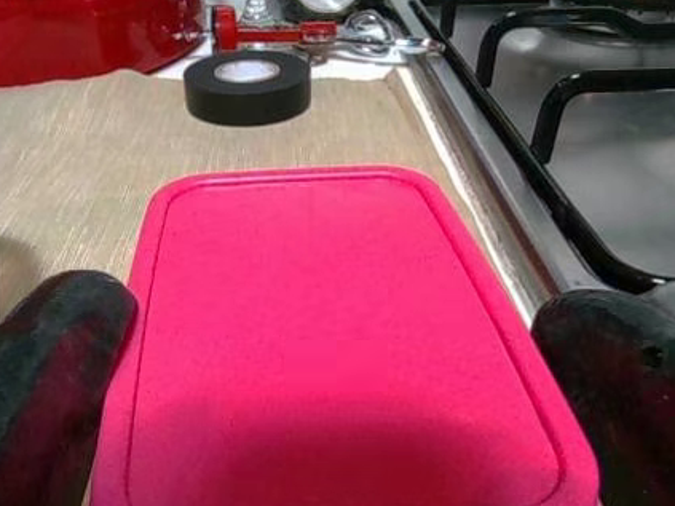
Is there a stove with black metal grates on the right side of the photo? Yes, part of a stove with black metal grates is visible on the right.
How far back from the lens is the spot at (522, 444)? about 82 millimetres
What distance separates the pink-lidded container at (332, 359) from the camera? about 93 millimetres
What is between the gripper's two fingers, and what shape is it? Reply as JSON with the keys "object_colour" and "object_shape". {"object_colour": "bright pink", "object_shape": "rounded rectangle"}
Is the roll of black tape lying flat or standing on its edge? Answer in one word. Flat
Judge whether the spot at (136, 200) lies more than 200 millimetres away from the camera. yep
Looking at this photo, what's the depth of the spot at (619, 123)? about 299 millimetres
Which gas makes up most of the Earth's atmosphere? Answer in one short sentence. Nitrogen makes up most of the Earth's atmosphere.
